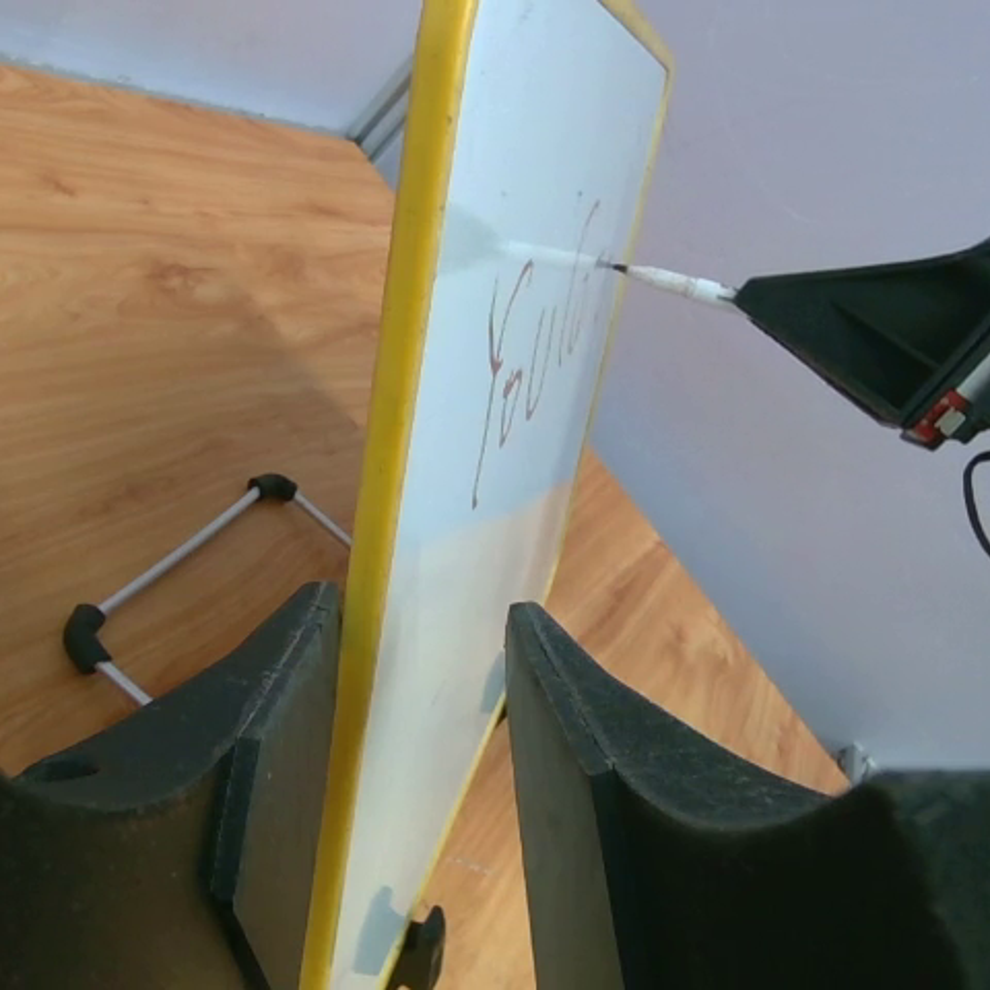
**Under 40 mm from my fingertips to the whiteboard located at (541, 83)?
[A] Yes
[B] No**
[B] No

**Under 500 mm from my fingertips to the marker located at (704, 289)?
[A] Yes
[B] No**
[A] Yes

